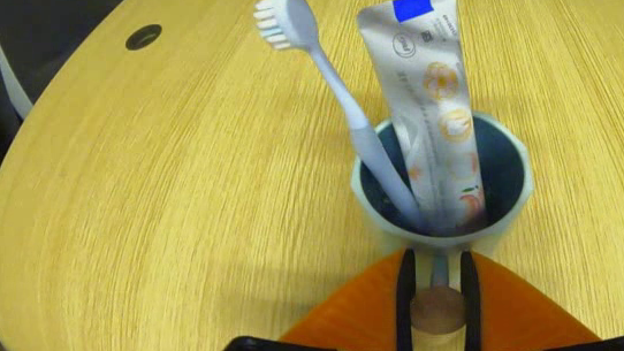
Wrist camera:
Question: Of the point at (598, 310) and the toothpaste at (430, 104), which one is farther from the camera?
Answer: The point at (598, 310)

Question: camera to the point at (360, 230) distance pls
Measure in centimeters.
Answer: 22.1 cm

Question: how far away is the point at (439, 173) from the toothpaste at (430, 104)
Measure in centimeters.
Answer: 3.8 cm

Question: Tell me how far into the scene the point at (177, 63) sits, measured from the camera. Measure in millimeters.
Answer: 349 mm

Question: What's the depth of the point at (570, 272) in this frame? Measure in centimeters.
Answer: 17.2 cm

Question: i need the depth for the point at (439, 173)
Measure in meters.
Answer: 0.152 m

